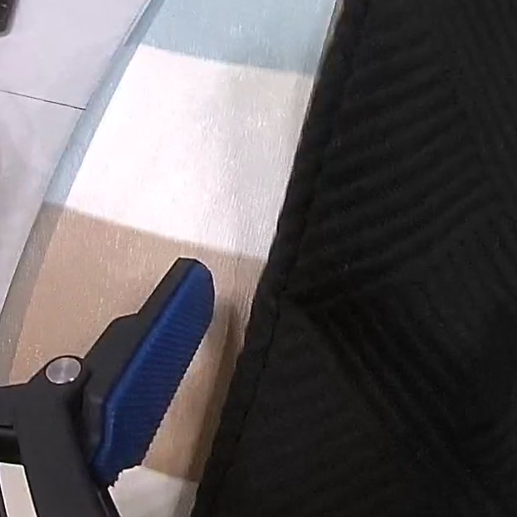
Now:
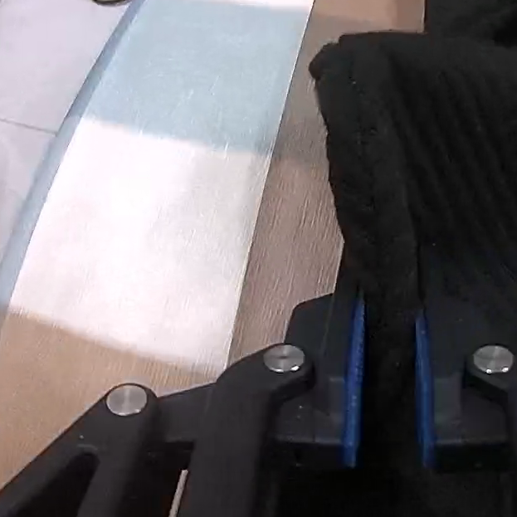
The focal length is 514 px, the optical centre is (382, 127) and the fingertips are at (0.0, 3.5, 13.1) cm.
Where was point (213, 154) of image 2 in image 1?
[262, 75]
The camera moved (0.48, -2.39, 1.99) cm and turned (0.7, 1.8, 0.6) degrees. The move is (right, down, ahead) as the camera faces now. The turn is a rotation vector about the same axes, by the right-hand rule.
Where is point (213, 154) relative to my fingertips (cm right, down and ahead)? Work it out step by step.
In image 1: (262, 75)
Lens distortion: small
With the camera's turn undone = (262, 75) rotated by (-0.7, -1.8, -0.6) degrees = (244, 82)
Shift in y = 82 - 154 = -72 px
Pixels from centre = 82 - 127 = -45 px
Depth = (focal length * move down - pixels from centre * move ahead) / shift = (514 * (-2.39) - (-45) * 1.99) / (-72) = (-1228.46 - (-89.55)) / (-72) = -1138.91 / (-72) = 15.8 cm
Right of the camera: about -5.4 cm
Down from the camera: about 0.9 cm
From the fingertips = (right, down, depth) - fingertips = (-5.4, 0.9, 15.8) - (0.0, 3.5, 13.1) = (-5.4, -2.6, 2.7) cm
Would the fingertips close on that exact spot? no
